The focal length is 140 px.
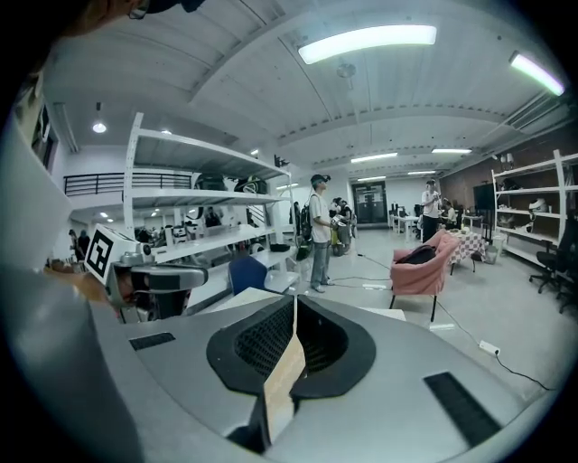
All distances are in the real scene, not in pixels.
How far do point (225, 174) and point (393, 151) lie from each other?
14.803 ft

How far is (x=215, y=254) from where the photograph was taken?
1905 mm

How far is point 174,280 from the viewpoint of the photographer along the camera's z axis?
13.4 cm

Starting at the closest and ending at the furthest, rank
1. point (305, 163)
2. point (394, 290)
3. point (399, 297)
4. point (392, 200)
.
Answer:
point (394, 290), point (399, 297), point (305, 163), point (392, 200)

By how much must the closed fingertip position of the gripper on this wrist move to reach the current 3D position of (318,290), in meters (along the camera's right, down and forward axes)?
(0.380, 0.865, 1.865)

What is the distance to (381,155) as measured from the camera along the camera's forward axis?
2.79m

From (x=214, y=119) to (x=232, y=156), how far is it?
1.09 metres

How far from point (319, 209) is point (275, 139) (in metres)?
2.03

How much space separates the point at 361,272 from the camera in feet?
7.82

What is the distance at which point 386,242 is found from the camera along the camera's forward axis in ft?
12.68

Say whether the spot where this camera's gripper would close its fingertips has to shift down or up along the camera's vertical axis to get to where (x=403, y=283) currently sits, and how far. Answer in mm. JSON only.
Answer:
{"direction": "down", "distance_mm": 482}

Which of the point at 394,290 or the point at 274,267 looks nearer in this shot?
the point at 394,290

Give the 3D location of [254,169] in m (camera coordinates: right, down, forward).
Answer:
(-0.542, -0.836, 1.726)

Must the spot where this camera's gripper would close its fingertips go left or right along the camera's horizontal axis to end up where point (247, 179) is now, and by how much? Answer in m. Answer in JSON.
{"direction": "left", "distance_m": 0.552}

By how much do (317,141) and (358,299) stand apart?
342.7cm

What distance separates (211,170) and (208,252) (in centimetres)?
115.1

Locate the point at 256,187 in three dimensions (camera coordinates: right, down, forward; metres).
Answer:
(-0.432, -0.504, 1.518)

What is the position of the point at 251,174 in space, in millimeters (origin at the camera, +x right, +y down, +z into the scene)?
(-646, -851, 1938)

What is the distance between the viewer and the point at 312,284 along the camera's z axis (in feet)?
6.72

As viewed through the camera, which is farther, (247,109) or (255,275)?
(247,109)

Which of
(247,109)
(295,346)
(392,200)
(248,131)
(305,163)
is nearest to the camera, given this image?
(295,346)

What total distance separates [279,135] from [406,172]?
4948 mm

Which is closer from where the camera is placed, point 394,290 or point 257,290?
point 257,290

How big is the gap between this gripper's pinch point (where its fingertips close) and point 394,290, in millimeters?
1672

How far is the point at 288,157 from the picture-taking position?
329.9 cm

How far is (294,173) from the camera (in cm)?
509.1

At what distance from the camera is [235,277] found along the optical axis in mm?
1094
